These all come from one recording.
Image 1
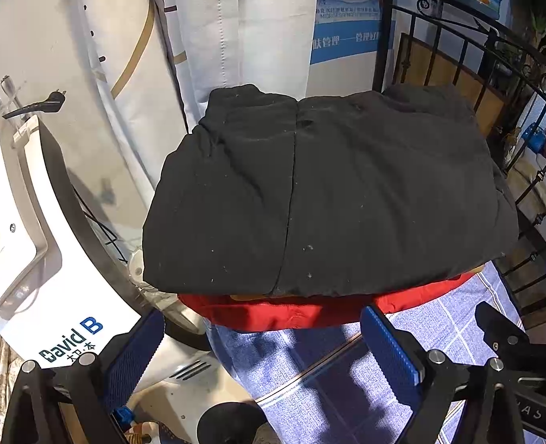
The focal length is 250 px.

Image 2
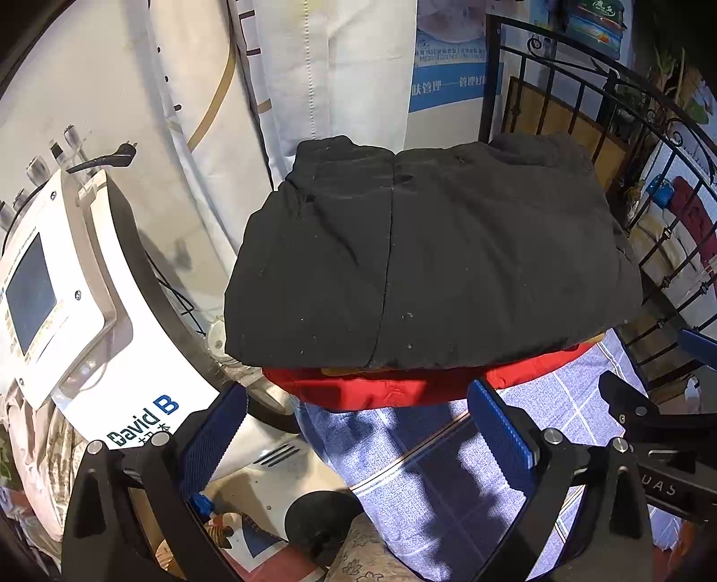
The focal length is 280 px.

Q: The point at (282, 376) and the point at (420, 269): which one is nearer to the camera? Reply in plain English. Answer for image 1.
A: Pretty sure it's the point at (420, 269).
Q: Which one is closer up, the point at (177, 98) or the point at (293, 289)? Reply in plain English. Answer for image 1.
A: The point at (293, 289) sits closer.
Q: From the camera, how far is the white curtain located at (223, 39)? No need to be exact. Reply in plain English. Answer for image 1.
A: It's about 261 mm away.
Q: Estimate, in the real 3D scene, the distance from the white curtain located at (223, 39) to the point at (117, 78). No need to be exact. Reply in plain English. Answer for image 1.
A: About 164 mm, straight-line.
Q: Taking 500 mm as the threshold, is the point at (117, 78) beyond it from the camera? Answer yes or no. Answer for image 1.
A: no
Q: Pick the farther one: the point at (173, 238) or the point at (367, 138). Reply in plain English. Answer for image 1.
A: The point at (367, 138) is the more distant one.
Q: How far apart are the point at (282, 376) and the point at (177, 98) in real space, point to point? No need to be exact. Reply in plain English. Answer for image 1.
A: roughly 538 mm
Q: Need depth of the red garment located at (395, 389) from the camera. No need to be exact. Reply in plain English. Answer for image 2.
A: The depth is 327 mm.
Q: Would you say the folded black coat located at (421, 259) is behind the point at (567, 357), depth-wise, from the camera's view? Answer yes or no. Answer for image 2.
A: no
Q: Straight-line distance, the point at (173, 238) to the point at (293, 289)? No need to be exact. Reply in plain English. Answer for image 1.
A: Around 99 mm, point to point.
